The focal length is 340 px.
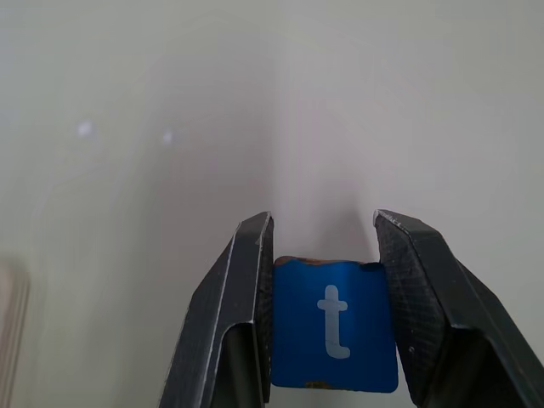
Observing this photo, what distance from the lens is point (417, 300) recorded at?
0.068 meters

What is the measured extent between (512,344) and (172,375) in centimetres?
5.8

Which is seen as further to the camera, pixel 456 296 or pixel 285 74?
pixel 285 74

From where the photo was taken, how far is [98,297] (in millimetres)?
108

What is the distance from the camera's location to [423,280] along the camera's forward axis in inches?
2.58

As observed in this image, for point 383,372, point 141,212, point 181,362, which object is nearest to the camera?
point 181,362

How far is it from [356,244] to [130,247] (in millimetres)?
78

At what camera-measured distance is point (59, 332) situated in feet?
0.340

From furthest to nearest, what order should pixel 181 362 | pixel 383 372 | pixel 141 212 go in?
pixel 141 212 > pixel 383 372 > pixel 181 362

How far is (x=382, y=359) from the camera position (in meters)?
0.083

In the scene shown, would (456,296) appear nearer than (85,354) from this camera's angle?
Yes

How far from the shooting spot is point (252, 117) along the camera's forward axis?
134mm

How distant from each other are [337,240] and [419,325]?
0.050 m

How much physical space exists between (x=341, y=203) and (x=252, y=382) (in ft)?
0.233

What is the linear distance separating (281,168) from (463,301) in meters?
0.078

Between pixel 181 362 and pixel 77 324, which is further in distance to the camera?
pixel 77 324

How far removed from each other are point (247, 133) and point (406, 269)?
3.16 inches

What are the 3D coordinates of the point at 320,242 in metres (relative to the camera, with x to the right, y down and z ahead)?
(0.018, 0.013, 0.115)

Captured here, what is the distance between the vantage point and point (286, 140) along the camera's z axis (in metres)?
0.130

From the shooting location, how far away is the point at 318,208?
0.392 feet

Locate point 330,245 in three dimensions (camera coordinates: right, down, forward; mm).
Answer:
(22, 14, 114)

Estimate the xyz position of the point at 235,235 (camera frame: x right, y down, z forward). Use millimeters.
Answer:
(-8, 8, 82)

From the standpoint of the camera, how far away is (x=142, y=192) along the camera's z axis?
0.404ft
